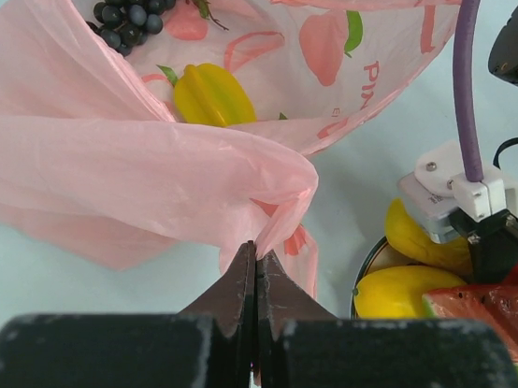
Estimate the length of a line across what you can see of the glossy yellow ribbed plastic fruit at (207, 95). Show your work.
Real size ≈ 6.7 cm
Edges: (174, 95), (246, 95)
Size in pixels = 246 − 174 = 72 px
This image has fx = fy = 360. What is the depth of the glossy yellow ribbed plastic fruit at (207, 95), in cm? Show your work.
Distance = focal length × real size ÷ size in pixels = 360 × 6.7 ÷ 72 = 33.5 cm
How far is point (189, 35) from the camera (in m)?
0.367
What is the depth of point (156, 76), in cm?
35.1
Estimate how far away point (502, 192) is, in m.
0.189
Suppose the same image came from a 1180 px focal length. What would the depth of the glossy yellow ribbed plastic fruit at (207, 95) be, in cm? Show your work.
Distance = focal length × real size ÷ size in pixels = 1180 × 6.7 ÷ 72 = 109.8 cm
